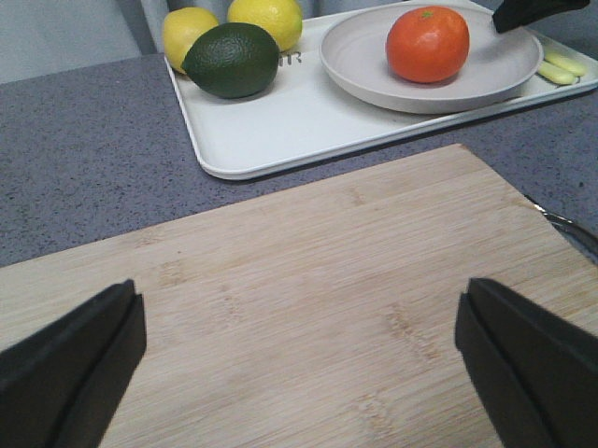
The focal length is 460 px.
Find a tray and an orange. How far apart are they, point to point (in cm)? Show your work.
Tray: at (304, 121), depth ≈ 39.8 cm
Orange: at (428, 37), depth ≈ 38.7 cm
Gap in the image plane ≈ 12.4 cm
Depth gap = 39.8 - 38.7 = 1.1 cm
Straight-line distance = √(gap in the image plane² + depth gap²) = √(12.4² + 1.1²) = 12.4 cm
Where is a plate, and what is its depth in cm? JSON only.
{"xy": [503, 60], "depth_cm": 45.4}
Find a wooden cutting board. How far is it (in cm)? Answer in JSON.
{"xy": [302, 303], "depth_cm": 23.9}
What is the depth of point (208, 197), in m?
0.332
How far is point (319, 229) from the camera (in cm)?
28.1
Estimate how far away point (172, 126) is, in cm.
40.9
